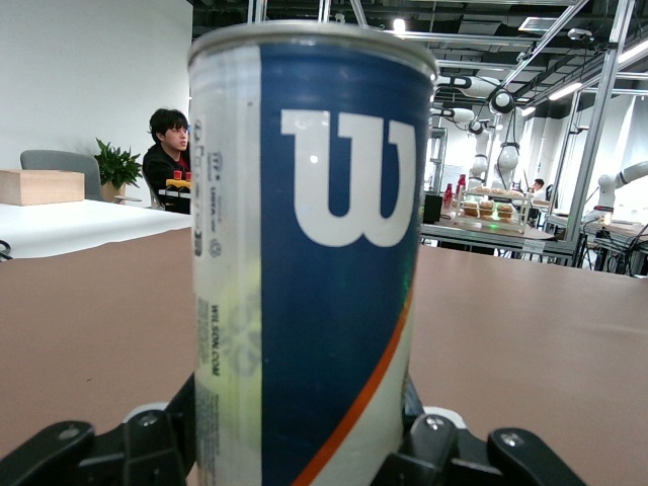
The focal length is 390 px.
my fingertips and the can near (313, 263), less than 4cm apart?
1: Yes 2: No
2
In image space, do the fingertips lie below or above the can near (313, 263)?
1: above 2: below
2
